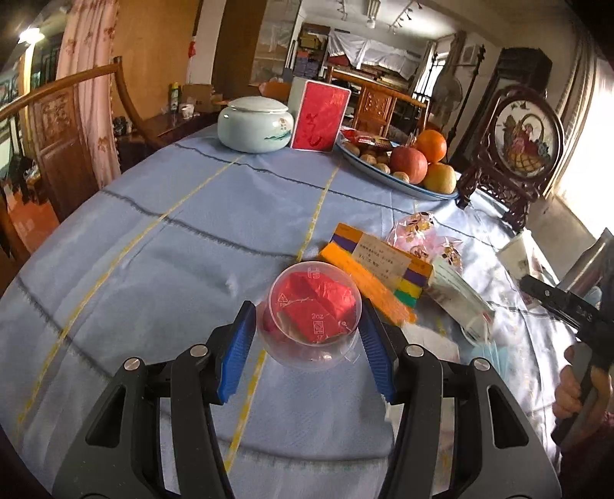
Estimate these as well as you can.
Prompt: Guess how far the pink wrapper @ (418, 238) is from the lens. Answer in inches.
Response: 9

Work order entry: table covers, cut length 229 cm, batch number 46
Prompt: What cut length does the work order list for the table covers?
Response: 229 cm

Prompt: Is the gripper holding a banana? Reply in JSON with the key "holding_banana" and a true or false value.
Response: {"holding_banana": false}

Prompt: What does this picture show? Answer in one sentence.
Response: A black gripper with blue pads holds a clear round container with something red inside above a cloth-covered table, with a lidded pot, a plate of fruit and various packages in a cluttered room.

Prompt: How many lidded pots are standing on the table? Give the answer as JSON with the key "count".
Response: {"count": 1}

